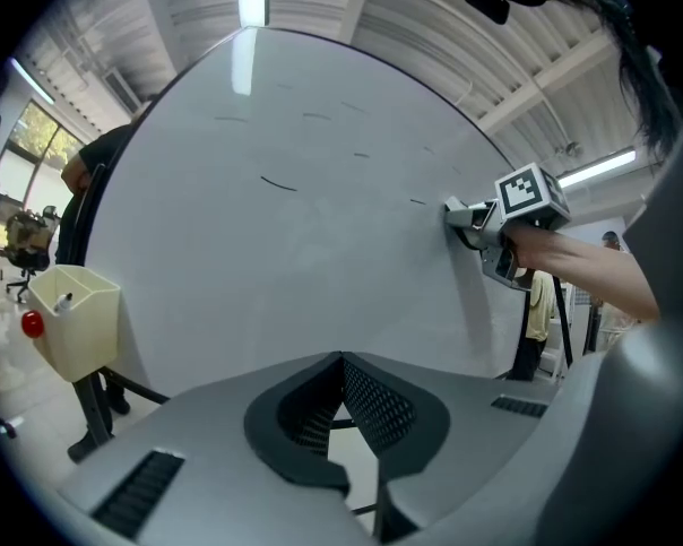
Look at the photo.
**Question:** Guess how far pixel (274, 271) is from the lens. Report lengths in inches. A rough figure will do.
**Answer:** 8

**Question:** Which of these is closer to the viewer: pixel (219, 337) or pixel (338, 174)?
**Answer:** pixel (219, 337)

**Question:** camera to pixel (217, 149) distance pls
Report lengths in inches. A rough figure will do.
**Answer:** 7

